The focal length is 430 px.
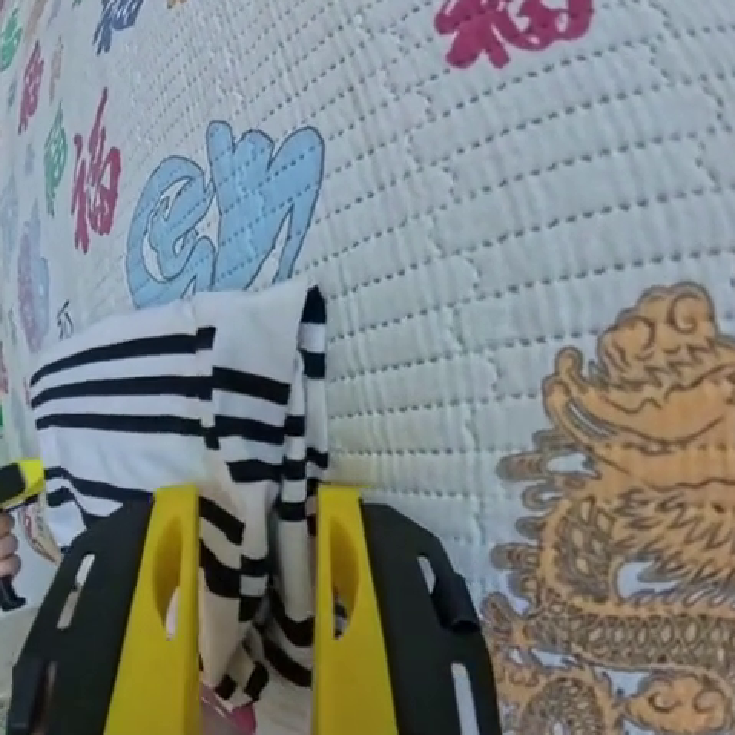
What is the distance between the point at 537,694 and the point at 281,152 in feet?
0.532

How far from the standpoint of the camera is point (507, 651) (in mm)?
89

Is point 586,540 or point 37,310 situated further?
point 37,310

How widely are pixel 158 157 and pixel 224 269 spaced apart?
0.244 ft

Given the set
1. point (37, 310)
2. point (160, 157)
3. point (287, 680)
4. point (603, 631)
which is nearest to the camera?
point (603, 631)

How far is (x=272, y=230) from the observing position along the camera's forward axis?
0.130m

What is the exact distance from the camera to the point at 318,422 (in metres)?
0.122

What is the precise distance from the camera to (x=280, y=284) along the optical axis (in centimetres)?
12.3

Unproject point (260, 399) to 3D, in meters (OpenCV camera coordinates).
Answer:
(-0.029, 0.008, 0.116)

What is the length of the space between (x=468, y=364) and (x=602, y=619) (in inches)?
2.44

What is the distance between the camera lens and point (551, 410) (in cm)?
8.6

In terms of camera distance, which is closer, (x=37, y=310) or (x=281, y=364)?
(x=281, y=364)

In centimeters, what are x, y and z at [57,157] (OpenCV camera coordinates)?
(-21.4, -17.7, 26.1)

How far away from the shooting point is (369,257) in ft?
0.364

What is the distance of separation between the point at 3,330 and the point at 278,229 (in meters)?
0.589

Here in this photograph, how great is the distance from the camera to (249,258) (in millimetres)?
137

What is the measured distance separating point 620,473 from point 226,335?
0.102 meters

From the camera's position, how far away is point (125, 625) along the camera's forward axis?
5.8cm

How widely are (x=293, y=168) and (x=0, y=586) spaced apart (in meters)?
0.425

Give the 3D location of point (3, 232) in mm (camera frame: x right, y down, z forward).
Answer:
(-439, -211, 426)

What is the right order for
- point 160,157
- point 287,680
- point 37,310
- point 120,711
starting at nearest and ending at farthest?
point 120,711 → point 287,680 → point 160,157 → point 37,310

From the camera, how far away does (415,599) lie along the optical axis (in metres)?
0.077

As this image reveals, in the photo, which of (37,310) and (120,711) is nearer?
(120,711)
